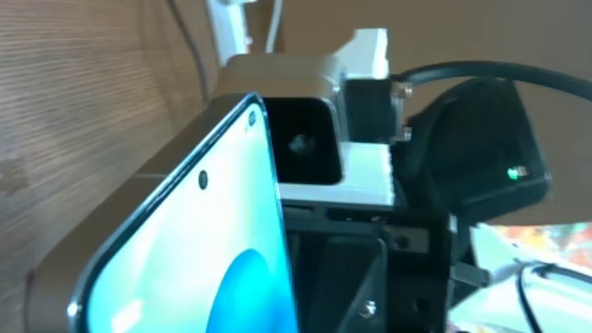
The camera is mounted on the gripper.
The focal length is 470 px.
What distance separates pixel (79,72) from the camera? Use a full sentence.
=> Seen from the camera, pixel (79,72) lies at a depth of 0.277 m.
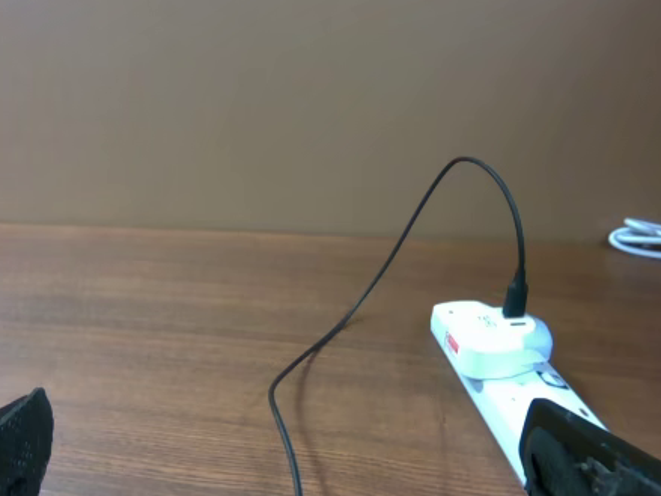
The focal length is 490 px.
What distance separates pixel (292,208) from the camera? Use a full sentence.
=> Seen from the camera, pixel (292,208) lies at a depth of 0.633 m.
